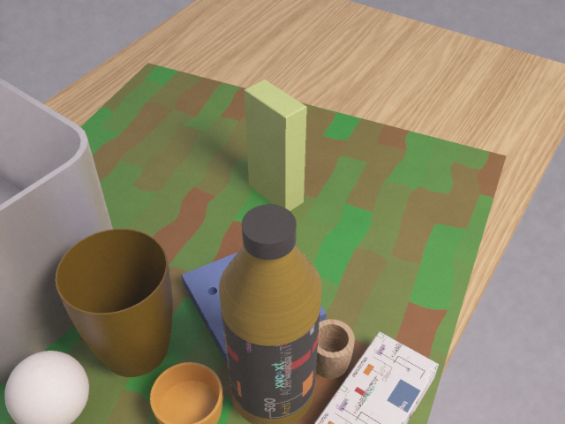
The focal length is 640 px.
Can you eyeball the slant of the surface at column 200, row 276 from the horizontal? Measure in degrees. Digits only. 0
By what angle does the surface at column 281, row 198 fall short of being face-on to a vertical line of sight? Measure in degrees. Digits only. 90
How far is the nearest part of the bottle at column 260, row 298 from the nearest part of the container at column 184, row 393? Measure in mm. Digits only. 6
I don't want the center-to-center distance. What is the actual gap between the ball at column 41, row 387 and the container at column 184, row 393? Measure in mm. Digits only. 44
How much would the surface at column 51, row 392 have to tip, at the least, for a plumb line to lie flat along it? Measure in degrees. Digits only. 52
